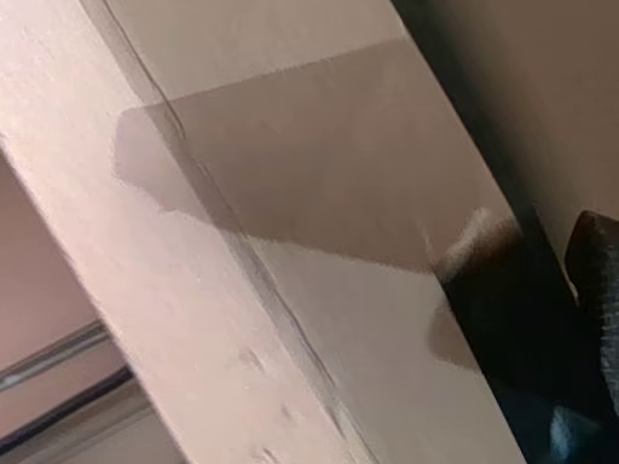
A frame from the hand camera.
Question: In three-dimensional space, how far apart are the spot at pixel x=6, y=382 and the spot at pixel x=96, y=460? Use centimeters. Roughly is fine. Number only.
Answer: 23

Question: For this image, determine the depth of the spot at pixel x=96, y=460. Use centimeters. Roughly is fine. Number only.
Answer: 142

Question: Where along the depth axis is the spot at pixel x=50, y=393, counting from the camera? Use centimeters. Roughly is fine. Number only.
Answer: 142

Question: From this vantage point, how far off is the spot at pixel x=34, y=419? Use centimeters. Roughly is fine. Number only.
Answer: 141

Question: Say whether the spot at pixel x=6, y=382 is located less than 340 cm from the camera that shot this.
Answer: yes

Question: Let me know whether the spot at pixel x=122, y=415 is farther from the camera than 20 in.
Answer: yes

